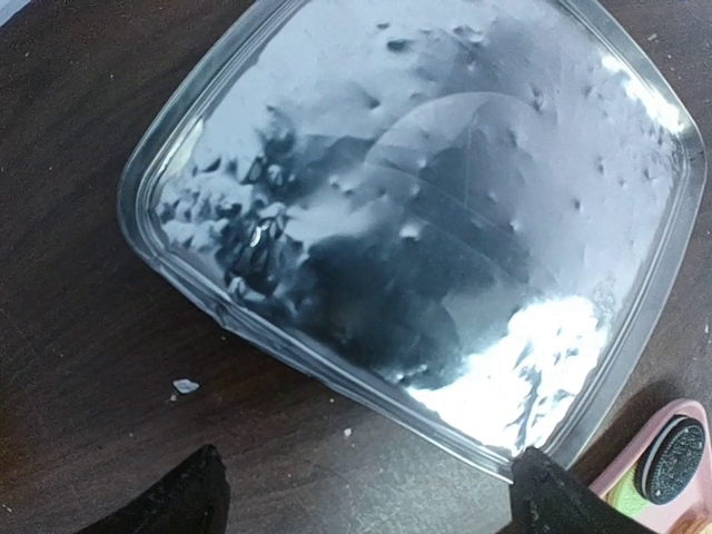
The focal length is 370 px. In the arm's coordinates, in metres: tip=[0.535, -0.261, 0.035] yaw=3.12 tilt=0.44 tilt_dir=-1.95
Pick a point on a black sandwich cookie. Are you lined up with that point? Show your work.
Black sandwich cookie: at (669, 464)
Spot straight below the gripper: (357, 437)
Gap right in the image ≈ 0.141 m
Gap up in the image ≈ -0.033 m
Image right, in the arm's axes = (cos(yaw), sin(yaw)) = (cos(3.12), sin(3.12)) = (-1.000, 0.022)
Image up, in the arm's axes = (-sin(yaw), cos(yaw)) = (-0.022, -1.000)
Move = gap right · image right + gap up · image up = 0.141 · (-1.000, 0.022) + (-0.033) · (-0.022, -1.000) = (-0.140, 0.036) m
Goal = tip + move = (0.535, -0.261) + (-0.140, 0.036) = (0.395, -0.225) m
Distance to move = √((-0.140)² + 0.036²) = 0.145 m
Lined up (within 0.02 m)? 0.145 ≥ 0.02, so no
